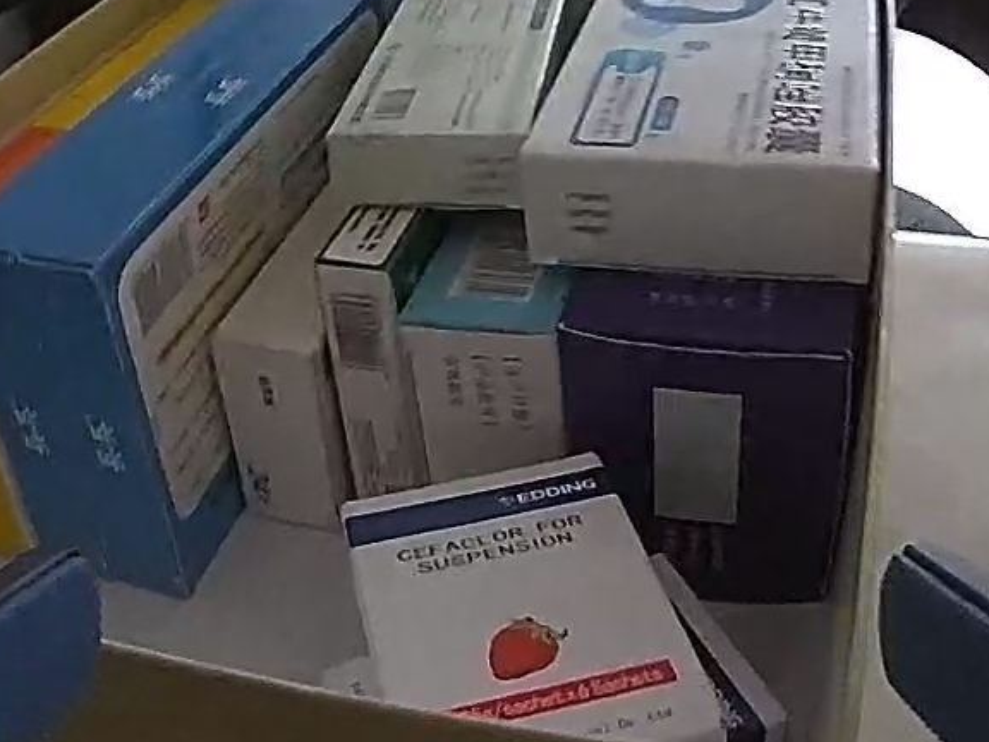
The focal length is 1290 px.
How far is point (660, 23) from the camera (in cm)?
35.0
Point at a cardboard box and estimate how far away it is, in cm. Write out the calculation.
Position in the image: (713, 109)
Opposite edges: (541, 111), (883, 124)
Size in pixels = √((883 − 541)² + (124 − 111)²) = 342 px
True size ≈ 8.2 cm
Depth = focal length × true size ÷ size in pixels = 1290 × 8.2 ÷ 342 = 30.9 cm
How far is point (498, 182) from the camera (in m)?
0.32
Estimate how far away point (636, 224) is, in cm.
29.5
